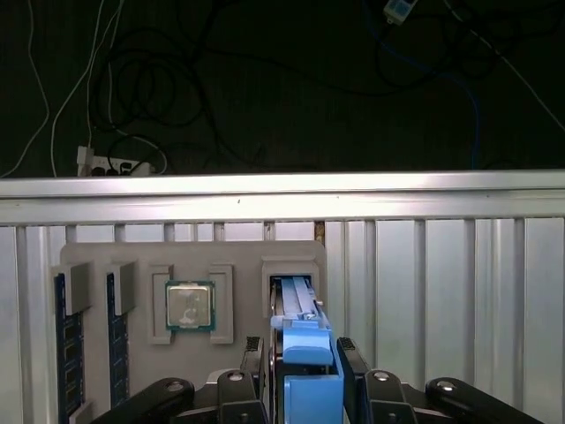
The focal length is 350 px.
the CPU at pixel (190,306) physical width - 4 cm
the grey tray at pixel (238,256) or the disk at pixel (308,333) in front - the disk
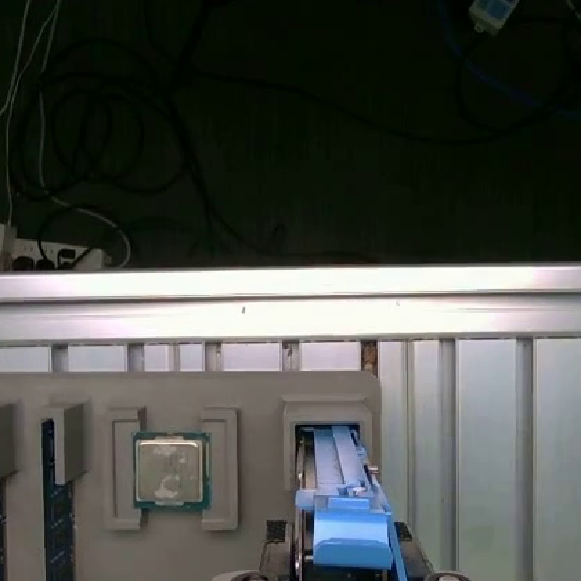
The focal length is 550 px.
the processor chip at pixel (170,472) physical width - 4 cm
